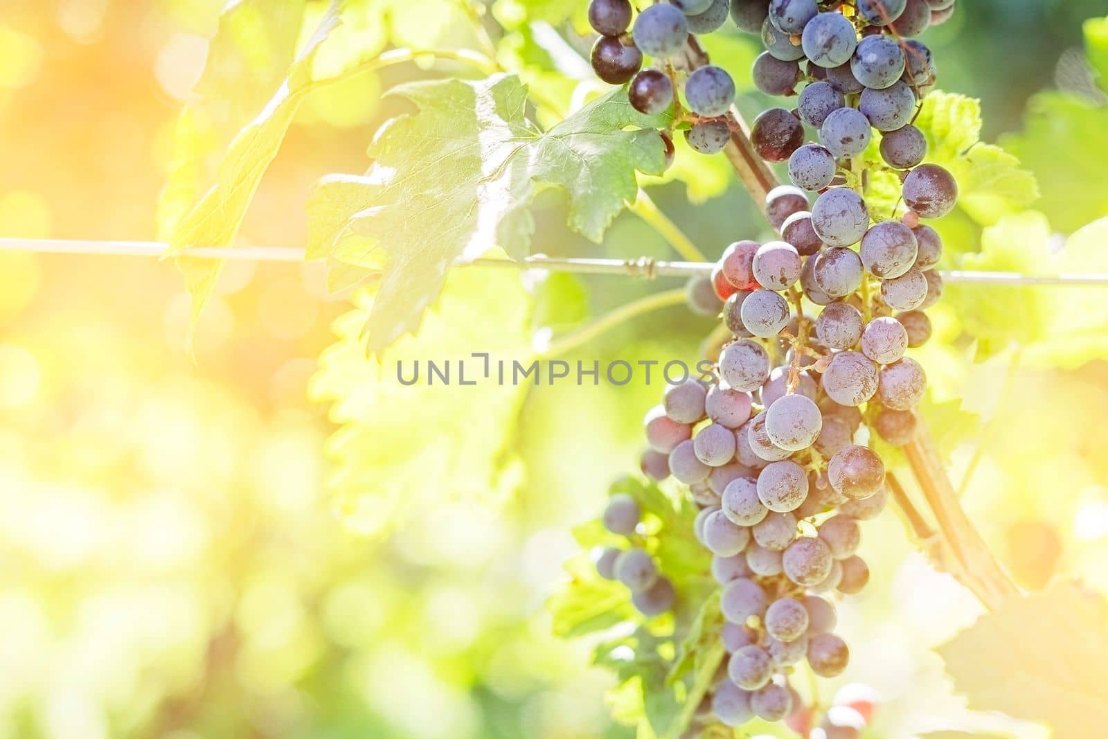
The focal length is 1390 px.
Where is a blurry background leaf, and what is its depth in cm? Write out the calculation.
Location: (426, 411)
Edge pixels: (349, 520), (513, 271)
Apparent size = √((513 - 349)² + (520 - 271)²) = 298 px
Real size ≈ 10.9 cm
Distance = focal length · real size / apparent size = 1390 · 10.9 / 298 = 50.8 cm
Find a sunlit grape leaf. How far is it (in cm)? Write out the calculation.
Location: (472, 185)
Edge pixels: (313, 255), (651, 118)
Apparent size = √((651 - 313)² + (255 - 118)²) = 365 px
Real size ≈ 9.7 cm
Distance = focal length · real size / apparent size = 1390 · 9.7 / 365 = 36.9 cm
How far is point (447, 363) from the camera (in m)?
0.510
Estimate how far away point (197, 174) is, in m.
0.426
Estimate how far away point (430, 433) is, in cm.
50.8
